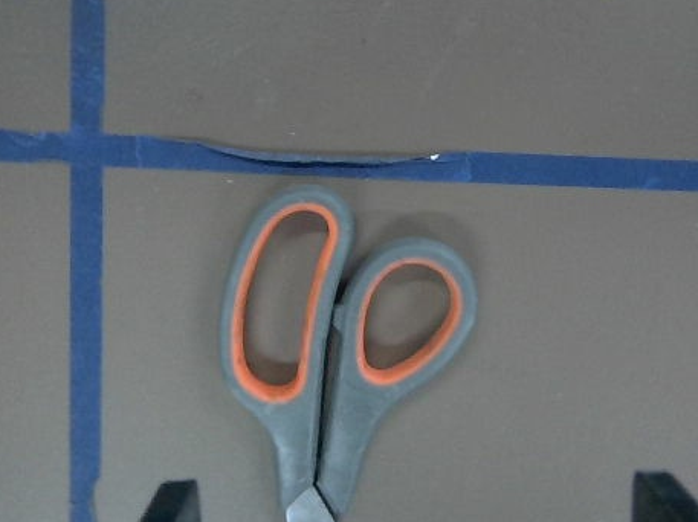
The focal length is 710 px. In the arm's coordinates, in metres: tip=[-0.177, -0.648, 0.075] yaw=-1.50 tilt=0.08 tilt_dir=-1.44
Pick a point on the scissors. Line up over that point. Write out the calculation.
Scissors: pixel (319, 435)
Spot straight below the gripper: (381, 399)
Error right in the picture ~ -0.020 m
Error up in the picture ~ -0.013 m
Picture right, in the arm's axes = (cos(yaw), sin(yaw)) = (cos(-1.50), sin(-1.50)) = (0.071, -0.997)
Picture up, in the arm's axes = (-sin(yaw), cos(yaw)) = (0.997, 0.071)
Move = error right * picture right + error up * picture up = -0.020 * (0.071, -0.997) + (-0.013) * (0.997, 0.071) = (-0.014, 0.019) m
Target = tip + move = (-0.177, -0.648) + (-0.014, 0.019) = (-0.191, -0.629) m
Length of the move = sqrt((-0.014)**2 + 0.019**2) = 0.024 m
Lined up to begin with (within 0.02 m)? 0.024 >= 0.02, so no
